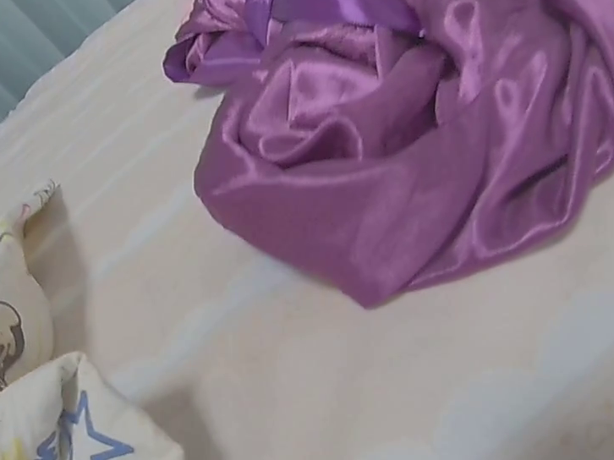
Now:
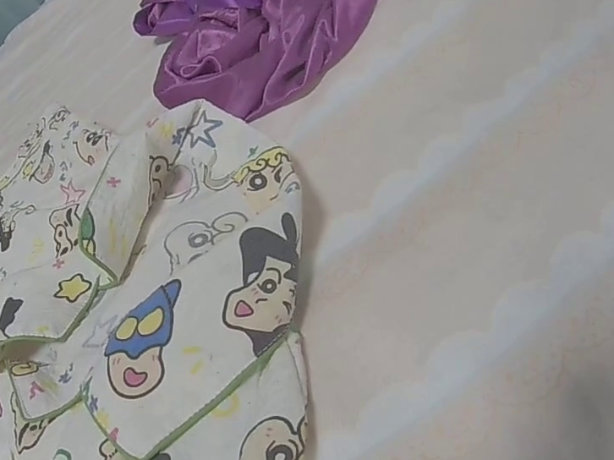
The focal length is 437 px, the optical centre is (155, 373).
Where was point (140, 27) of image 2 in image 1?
[174, 70]
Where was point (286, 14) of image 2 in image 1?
[489, 47]
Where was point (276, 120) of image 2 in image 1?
[496, 301]
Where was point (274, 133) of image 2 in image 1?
[499, 341]
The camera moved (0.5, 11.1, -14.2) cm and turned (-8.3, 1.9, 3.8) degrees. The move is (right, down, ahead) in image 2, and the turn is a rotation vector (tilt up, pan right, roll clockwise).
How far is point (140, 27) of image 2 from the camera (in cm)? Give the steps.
Match in image 1: (174, 70)
Lens distortion: too large to triangulate
Estimated depth: about 34.1 cm
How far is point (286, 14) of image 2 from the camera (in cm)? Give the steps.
Match in image 1: (489, 47)
Lens distortion: too large to triangulate
Estimated depth: about 21.5 cm
